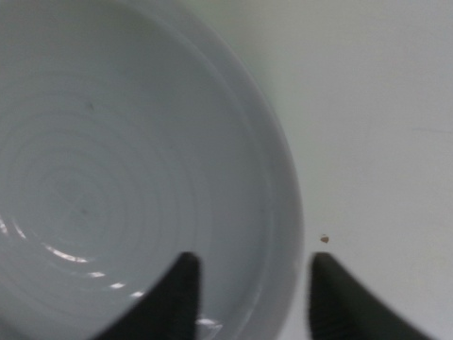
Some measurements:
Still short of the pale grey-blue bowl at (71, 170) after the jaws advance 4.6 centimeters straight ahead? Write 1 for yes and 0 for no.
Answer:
1
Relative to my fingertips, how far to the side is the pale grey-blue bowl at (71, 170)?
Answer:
The side offset from the fingertips to the pale grey-blue bowl at (71, 170) works out to 2.8 inches to the left.
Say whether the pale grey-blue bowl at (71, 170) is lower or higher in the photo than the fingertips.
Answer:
The pale grey-blue bowl at (71, 170) is higher in the photo.
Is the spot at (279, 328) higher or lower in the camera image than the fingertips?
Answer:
The spot at (279, 328) is lower in the camera image.
